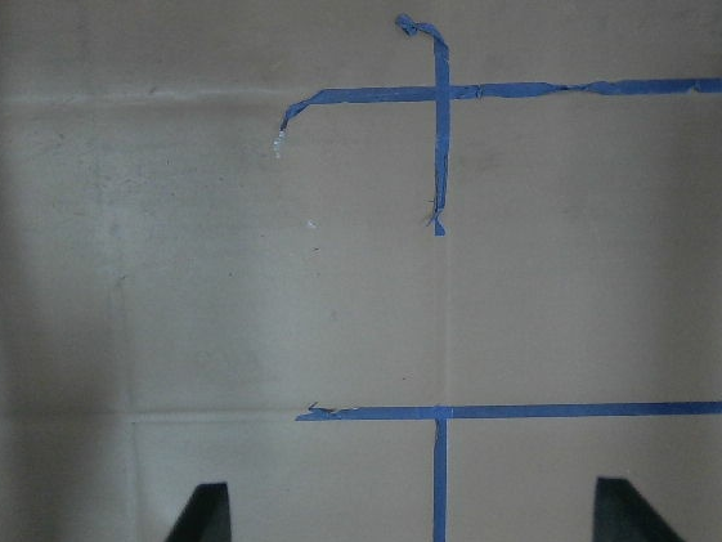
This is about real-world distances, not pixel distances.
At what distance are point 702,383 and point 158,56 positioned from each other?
18.70 inches

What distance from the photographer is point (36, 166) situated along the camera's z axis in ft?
1.460

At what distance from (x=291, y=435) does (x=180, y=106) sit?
26.4cm

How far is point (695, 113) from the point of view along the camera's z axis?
1.405ft

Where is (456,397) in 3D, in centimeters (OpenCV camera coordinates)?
(7.4, 9.9, 46.6)

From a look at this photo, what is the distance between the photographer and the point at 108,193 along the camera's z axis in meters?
0.447

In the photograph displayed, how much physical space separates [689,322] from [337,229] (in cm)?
27.6

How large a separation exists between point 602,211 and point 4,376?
47.8 cm

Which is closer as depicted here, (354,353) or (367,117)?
(367,117)

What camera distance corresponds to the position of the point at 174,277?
45.6 centimetres

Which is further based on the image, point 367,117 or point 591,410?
point 591,410

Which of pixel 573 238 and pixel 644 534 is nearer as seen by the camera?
pixel 644 534

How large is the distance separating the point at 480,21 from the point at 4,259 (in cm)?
39.4

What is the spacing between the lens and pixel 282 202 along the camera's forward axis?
44.5cm

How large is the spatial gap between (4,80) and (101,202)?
110 millimetres

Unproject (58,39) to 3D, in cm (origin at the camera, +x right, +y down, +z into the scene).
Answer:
(-21.6, -16.6, 43.0)

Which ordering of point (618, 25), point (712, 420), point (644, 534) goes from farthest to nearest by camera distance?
1. point (712, 420)
2. point (618, 25)
3. point (644, 534)

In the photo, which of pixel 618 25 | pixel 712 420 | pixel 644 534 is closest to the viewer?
pixel 644 534

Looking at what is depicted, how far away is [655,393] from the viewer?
1.516ft

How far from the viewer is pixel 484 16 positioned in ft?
1.383

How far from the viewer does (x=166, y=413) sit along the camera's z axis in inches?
18.66

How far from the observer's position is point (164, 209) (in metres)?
0.448

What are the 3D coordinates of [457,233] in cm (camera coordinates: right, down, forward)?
(7.2, -2.8, 44.6)
